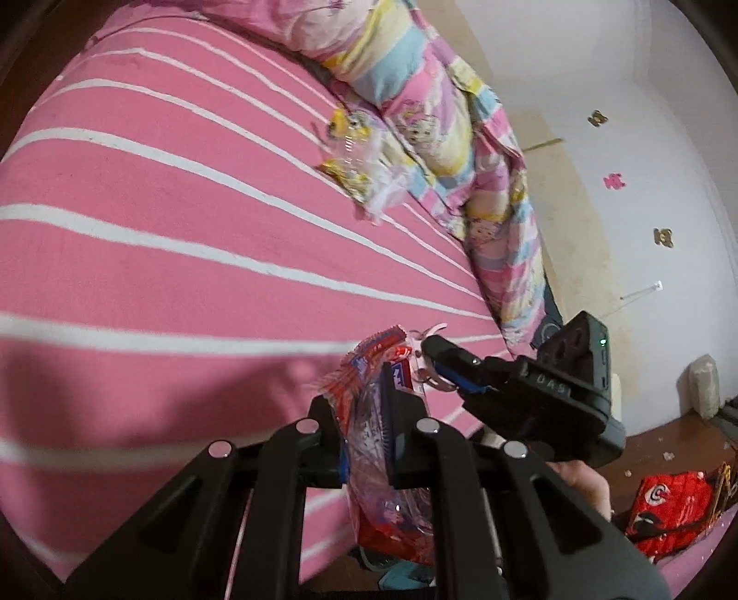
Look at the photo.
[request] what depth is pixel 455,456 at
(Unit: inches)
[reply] 2.5 in
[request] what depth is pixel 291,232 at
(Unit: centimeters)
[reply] 25.2 cm
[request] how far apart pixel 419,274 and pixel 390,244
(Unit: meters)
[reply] 0.093 m
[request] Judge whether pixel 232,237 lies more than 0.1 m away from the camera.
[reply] yes
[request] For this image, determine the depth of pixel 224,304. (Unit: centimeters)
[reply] 17.8 cm
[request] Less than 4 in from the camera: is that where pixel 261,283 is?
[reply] no
